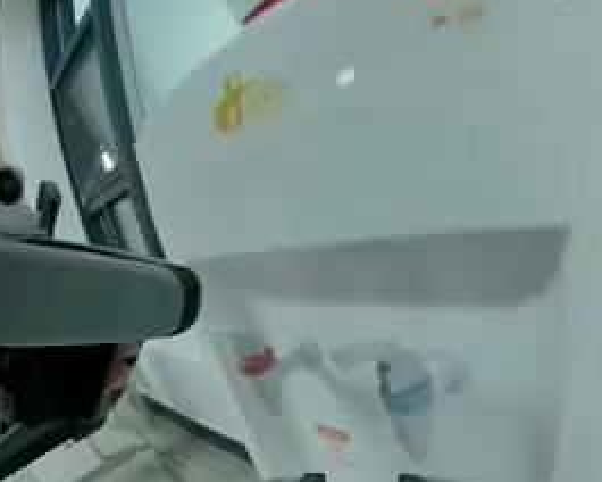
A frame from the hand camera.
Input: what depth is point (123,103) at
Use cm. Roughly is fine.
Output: 147 cm
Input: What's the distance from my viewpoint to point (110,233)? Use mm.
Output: 2053 mm
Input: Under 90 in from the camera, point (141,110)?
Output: Yep
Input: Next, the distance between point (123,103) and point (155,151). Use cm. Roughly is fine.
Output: 150 cm
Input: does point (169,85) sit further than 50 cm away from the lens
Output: Yep
